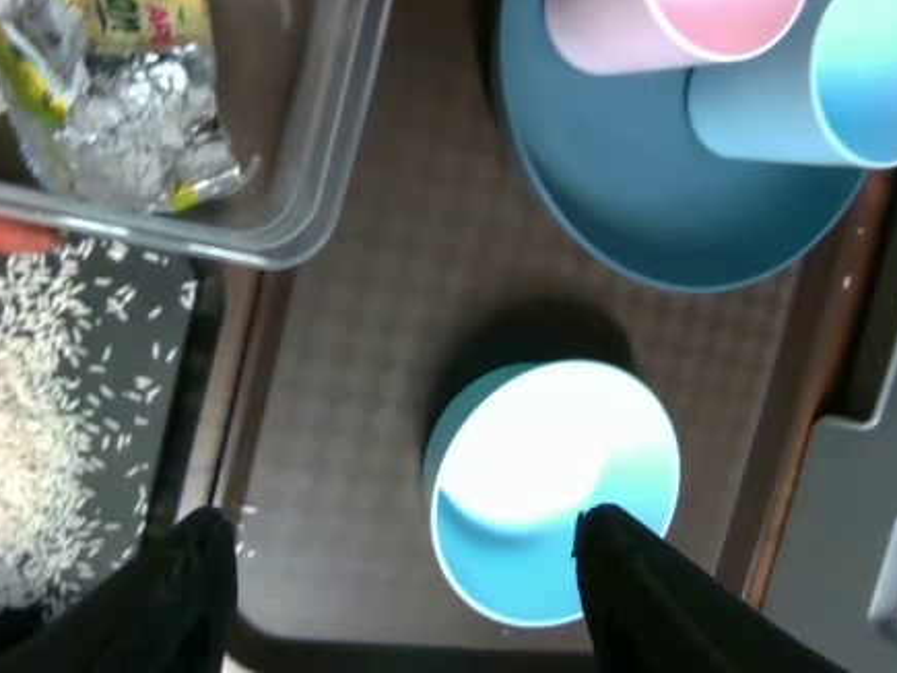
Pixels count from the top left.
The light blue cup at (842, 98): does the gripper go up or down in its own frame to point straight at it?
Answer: up
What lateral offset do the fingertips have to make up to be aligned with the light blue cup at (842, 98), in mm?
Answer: 195 millimetres right
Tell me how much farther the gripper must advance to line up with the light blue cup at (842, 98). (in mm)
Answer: 233 millimetres
